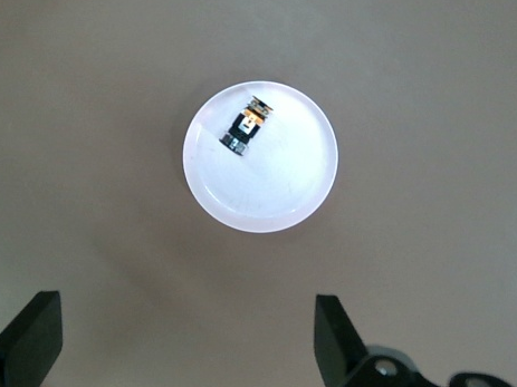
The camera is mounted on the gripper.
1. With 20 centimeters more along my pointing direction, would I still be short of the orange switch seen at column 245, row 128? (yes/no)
Yes.
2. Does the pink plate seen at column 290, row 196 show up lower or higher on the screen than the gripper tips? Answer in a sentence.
The pink plate seen at column 290, row 196 is higher in the shot.
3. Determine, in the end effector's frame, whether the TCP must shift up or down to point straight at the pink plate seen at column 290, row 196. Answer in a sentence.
Move down.
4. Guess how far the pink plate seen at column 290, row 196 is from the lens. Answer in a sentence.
I'd estimate 53.8 centimeters.
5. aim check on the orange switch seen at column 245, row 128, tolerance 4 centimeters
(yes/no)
No.
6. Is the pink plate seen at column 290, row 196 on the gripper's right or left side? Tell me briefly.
Going by the photo, right.
